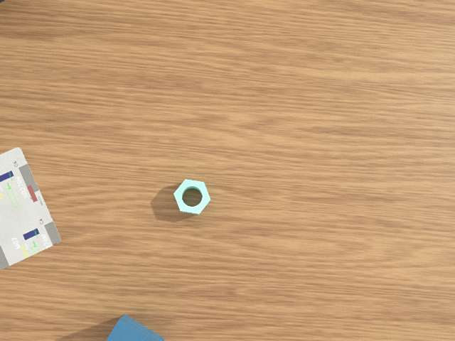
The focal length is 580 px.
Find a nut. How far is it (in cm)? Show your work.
Location: (195, 185)
Edges: (185, 180), (198, 213)
Apparent size = sqrt((198 - 185)^2 + (213 - 180)^2) = 35 px
Actual size ≈ 2.9 cm
Distance = focal length * actual size / apparent size = 580 * 2.9 / 35 = 48.1 cm
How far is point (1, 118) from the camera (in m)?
0.482
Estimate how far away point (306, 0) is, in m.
0.510
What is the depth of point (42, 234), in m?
0.469
